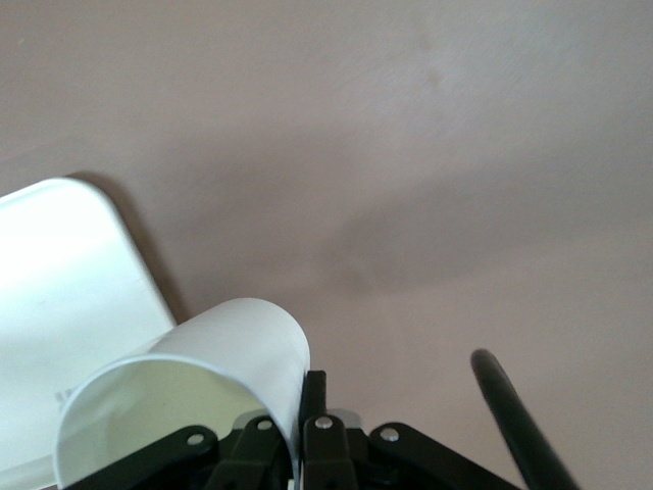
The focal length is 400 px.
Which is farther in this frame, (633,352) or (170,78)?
(633,352)

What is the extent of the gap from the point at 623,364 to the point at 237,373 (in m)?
0.325

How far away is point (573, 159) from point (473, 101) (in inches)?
3.14

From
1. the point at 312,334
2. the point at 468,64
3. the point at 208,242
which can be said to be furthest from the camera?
the point at 312,334

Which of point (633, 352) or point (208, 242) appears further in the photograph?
point (633, 352)

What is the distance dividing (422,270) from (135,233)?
0.205 metres

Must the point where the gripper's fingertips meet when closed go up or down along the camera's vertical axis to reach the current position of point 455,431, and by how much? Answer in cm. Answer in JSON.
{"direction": "down", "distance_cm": 9.2}

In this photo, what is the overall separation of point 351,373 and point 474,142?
191 mm

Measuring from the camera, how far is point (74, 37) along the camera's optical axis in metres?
0.240

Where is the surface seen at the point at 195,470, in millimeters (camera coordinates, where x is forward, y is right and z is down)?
(104, -35, 59)

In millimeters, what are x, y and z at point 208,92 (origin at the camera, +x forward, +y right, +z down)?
(250, -76, -98)

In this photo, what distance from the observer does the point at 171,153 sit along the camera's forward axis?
26.0 cm

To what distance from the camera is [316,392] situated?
13.9cm

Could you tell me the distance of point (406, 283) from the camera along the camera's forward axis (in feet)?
0.939

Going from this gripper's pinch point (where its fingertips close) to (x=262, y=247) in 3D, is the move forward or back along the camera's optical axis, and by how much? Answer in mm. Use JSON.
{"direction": "forward", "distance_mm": 115}

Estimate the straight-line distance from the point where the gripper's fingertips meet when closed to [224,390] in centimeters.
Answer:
4.6

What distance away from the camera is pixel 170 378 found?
0.548 ft

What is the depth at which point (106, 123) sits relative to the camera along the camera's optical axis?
0.255 metres

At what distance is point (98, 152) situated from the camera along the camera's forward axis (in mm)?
260

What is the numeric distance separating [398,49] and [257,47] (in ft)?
0.285

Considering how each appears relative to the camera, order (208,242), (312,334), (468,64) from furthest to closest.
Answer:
1. (312,334)
2. (208,242)
3. (468,64)

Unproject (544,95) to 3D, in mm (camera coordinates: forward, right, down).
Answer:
(251, 138, -97)

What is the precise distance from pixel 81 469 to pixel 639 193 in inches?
13.45

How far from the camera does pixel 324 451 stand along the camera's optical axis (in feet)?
0.328

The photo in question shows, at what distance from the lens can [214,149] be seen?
0.260 metres

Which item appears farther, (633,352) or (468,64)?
(633,352)

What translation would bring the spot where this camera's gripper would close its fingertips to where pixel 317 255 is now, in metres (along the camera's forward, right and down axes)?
(0.117, 0.003, -0.053)
